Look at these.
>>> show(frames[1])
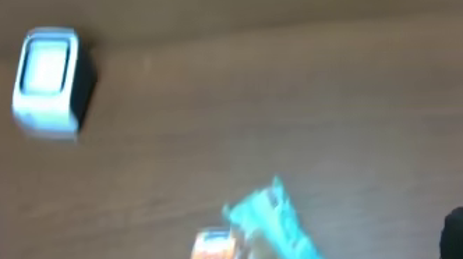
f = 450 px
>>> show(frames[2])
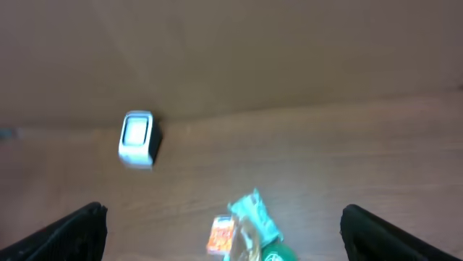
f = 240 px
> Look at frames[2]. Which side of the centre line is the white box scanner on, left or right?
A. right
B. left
B. left
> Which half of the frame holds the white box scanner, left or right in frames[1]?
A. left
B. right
A. left
